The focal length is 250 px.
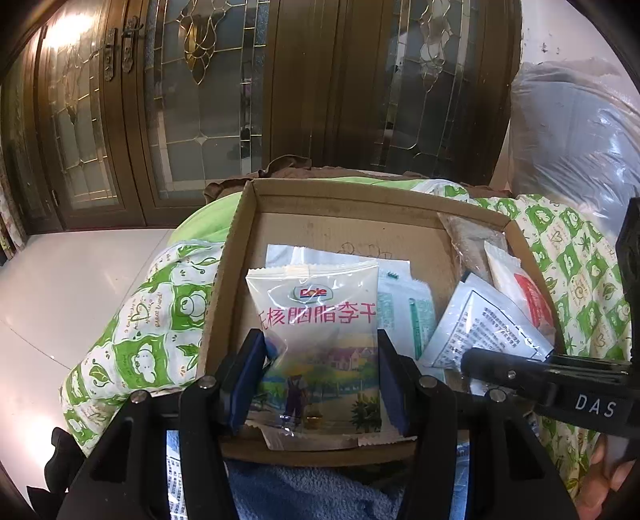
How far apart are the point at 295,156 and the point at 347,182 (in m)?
0.261

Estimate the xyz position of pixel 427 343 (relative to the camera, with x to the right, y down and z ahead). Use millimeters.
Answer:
(73, 48, 147)

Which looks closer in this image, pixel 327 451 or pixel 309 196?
pixel 327 451

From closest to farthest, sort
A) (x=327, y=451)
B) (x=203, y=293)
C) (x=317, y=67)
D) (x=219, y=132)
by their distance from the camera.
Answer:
(x=327, y=451)
(x=203, y=293)
(x=317, y=67)
(x=219, y=132)

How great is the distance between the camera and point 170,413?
0.061 meters

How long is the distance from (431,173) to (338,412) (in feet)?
3.422

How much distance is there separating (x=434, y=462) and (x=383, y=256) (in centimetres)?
18.1

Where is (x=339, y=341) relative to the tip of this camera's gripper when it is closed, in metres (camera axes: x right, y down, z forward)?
(0.009, -0.005, -0.030)

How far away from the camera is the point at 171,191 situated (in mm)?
927

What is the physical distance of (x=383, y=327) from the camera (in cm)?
15.4

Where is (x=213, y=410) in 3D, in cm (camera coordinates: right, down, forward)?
(-3.3, 4.4, 6.4)

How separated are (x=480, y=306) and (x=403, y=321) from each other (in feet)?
0.177

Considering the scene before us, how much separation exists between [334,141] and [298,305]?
85.7 centimetres

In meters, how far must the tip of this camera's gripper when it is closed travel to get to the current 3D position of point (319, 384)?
0.039

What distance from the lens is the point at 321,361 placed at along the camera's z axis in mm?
97

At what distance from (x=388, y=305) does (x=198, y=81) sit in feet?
3.218

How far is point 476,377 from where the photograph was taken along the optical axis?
0.119m

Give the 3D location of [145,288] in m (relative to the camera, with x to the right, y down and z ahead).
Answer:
(-0.136, 0.014, 0.160)

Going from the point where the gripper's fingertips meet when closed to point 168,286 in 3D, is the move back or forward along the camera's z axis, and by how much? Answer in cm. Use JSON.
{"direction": "forward", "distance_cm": 3.2}

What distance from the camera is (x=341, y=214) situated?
231mm

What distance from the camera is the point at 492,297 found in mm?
130

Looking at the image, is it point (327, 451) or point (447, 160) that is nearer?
point (327, 451)

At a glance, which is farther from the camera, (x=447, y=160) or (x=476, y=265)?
(x=447, y=160)

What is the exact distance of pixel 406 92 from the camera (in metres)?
0.677

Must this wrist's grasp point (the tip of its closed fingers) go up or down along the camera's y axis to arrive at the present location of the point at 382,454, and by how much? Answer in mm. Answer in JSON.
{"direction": "down", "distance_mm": 65}

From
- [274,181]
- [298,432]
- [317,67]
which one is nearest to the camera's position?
[298,432]

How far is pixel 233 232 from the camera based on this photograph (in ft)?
0.555
